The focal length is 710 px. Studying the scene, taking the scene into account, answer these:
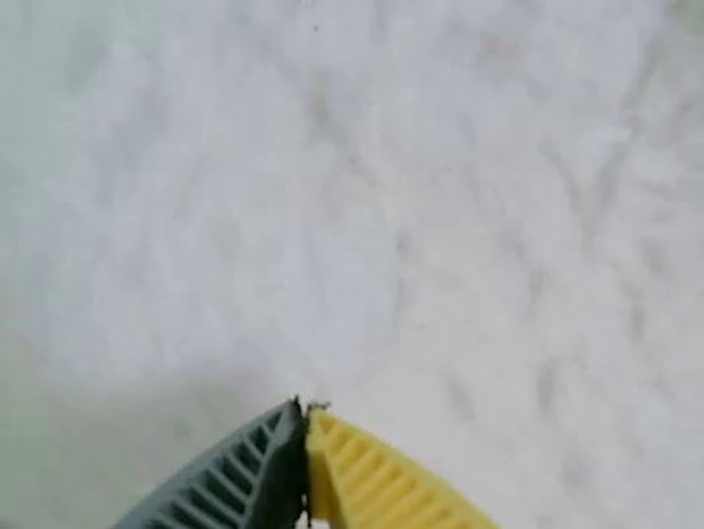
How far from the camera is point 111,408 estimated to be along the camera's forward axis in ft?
0.47

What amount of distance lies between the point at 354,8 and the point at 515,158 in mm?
49

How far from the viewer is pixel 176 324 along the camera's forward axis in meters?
0.15

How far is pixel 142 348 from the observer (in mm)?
146

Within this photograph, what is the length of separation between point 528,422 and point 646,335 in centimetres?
2.9

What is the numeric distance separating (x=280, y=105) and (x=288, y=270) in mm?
37

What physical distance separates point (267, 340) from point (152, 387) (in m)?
0.03

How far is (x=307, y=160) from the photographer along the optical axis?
6.01 inches

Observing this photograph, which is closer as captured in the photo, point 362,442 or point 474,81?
point 362,442

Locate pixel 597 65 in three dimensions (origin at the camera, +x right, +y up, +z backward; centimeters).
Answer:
(5.2, 4.2, -15.4)

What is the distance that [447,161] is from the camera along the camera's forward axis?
0.15 m

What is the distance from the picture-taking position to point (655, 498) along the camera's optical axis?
5.27 inches

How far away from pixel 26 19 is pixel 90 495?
4.14 inches

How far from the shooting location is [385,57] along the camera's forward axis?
0.16 m

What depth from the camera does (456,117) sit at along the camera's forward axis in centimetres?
15.3

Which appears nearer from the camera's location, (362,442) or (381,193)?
(362,442)

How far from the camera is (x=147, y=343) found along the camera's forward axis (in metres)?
0.15

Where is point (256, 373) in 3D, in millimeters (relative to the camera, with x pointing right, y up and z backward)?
(-19, -22, -143)

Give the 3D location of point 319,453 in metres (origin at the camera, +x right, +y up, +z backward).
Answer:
(-0.005, -0.032, -0.118)

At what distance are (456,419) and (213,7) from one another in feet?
0.34
